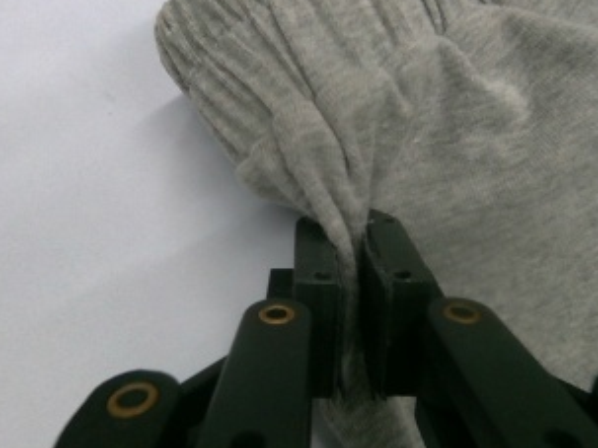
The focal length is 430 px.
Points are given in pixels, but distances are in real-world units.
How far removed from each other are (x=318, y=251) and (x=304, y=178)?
1.5cm

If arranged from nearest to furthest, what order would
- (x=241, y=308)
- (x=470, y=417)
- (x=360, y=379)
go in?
(x=470, y=417), (x=360, y=379), (x=241, y=308)

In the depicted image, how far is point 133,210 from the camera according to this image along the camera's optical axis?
11.6cm

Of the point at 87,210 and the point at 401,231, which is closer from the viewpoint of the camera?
the point at 401,231

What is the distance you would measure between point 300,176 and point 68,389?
7.3 centimetres

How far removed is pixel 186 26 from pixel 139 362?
77 mm

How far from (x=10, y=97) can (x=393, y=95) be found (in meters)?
0.111

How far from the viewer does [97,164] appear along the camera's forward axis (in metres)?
0.120

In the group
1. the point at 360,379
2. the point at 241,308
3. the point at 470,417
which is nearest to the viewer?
the point at 470,417

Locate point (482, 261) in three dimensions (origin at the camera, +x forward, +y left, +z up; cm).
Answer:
(9.5, -4.1, -0.8)

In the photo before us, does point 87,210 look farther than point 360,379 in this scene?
Yes

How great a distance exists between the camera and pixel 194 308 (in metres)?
0.108

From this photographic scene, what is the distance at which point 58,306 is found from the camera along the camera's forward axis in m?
0.105

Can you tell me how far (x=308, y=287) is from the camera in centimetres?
7.2

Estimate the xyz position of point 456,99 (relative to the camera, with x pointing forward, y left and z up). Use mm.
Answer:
(102, -38, 30)

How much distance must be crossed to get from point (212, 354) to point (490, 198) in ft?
0.246

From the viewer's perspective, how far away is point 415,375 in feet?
0.243

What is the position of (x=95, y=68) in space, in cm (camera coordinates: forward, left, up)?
(13.3, 6.3, 4.8)

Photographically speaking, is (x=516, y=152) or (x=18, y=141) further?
(x=18, y=141)

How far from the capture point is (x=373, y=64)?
0.312ft

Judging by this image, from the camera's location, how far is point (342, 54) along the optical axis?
0.093m

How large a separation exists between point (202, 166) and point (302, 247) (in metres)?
0.054

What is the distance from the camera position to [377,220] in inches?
3.55
